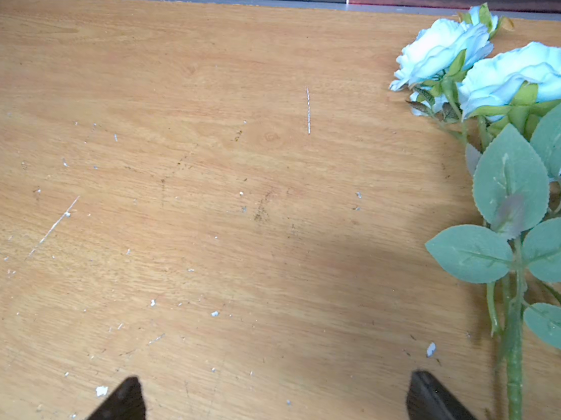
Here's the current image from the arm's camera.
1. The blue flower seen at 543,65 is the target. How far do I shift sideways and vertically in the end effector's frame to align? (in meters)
The gripper should go 0.176 meters right and 0.063 meters up.
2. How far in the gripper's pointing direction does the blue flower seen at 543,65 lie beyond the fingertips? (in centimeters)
Looks like 17.1 centimeters.
